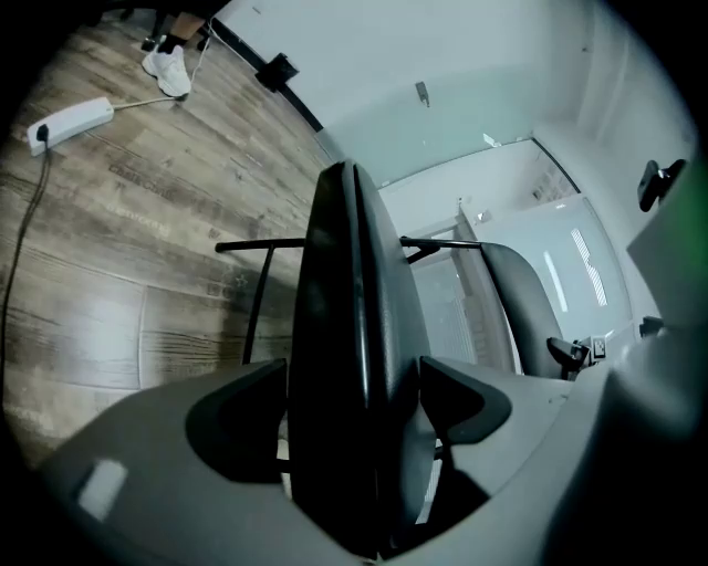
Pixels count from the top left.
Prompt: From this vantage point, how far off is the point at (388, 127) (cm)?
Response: 115.8 cm

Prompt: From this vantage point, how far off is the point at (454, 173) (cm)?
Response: 169.9 cm

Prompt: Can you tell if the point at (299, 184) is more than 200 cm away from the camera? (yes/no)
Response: no

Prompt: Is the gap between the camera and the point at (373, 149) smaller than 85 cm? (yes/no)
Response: no

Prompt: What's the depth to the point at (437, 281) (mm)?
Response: 1255 mm

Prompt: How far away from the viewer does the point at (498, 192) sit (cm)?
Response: 156.0 cm

